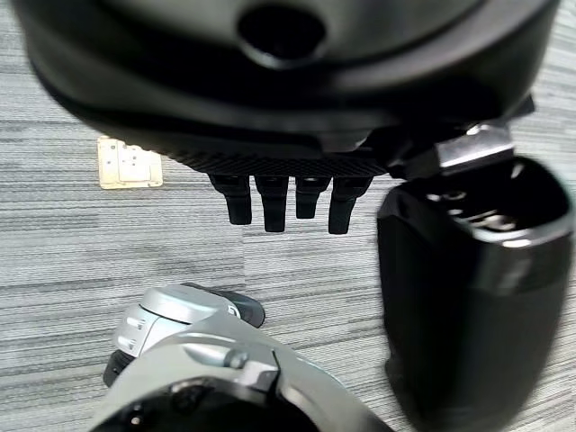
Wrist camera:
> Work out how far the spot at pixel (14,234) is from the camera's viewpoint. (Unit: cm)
Approximately 48.7 cm.
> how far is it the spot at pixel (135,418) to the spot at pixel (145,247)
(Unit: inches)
Approximately 20.0 in.
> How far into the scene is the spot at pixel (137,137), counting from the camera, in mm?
Approximately 63 mm.
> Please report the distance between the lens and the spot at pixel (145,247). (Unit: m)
Approximately 0.527 m.
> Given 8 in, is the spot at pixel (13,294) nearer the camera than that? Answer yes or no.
No.
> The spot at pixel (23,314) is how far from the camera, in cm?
Approximately 48.0 cm.
